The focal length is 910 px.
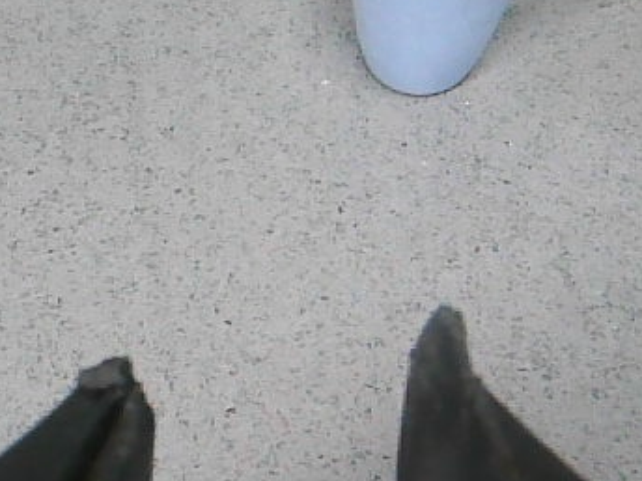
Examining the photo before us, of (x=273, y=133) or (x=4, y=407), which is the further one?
(x=273, y=133)

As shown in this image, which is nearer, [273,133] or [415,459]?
[415,459]

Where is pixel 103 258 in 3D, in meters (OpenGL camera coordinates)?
(-0.094, -0.008, -0.393)

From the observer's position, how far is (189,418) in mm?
358

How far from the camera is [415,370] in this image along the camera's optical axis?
0.129 meters

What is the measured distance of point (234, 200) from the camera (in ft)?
1.342

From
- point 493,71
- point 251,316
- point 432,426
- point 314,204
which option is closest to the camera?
point 432,426

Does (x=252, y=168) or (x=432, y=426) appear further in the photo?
(x=252, y=168)

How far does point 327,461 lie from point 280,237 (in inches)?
3.95

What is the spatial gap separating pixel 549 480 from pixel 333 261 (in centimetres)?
30.4

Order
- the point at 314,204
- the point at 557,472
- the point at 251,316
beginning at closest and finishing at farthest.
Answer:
1. the point at 557,472
2. the point at 251,316
3. the point at 314,204

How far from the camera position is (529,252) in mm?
397

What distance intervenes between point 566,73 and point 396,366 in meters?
0.176

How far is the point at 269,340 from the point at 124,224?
8.6 cm

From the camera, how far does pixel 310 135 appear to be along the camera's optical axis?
1.403 ft

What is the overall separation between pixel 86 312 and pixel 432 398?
0.285 metres

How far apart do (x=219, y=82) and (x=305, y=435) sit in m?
0.181

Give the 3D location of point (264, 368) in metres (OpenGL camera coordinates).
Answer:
(-0.023, -0.051, -0.369)

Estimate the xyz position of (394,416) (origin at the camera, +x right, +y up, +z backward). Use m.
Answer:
(0.029, -0.069, -0.360)

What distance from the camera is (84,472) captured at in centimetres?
9.1

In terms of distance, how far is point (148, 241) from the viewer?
398mm

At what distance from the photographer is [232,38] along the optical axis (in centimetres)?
45.7

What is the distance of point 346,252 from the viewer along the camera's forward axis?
396mm
